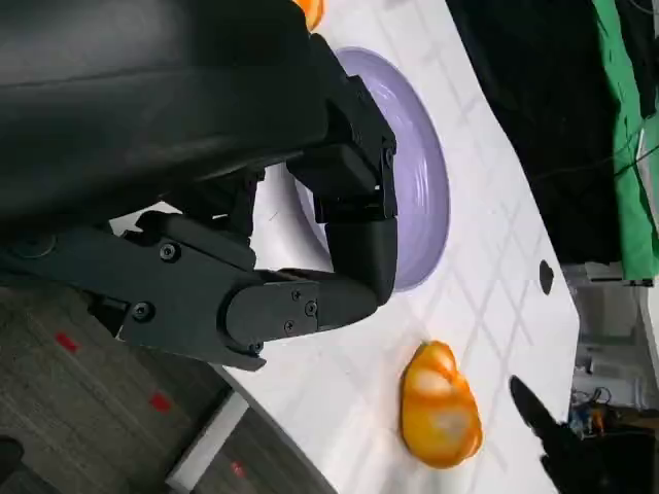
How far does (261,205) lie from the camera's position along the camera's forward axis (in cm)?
27.1

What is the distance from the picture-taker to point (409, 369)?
36.2 cm

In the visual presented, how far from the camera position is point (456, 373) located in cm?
36.2

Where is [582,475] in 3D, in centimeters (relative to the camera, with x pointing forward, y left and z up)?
(28.8, -17.7, -16.4)

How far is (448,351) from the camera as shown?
0.373 m

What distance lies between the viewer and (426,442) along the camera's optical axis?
1.100 ft

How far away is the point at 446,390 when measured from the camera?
0.345 meters

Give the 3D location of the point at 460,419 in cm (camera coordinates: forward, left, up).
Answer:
(33.4, -10.4, -14.2)

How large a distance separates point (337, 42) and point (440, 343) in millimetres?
283

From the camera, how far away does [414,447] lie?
0.342 metres

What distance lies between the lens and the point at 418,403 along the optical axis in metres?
0.343

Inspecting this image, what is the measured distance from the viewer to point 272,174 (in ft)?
0.925

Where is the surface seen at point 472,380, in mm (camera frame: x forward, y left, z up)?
(452, -153, -148)
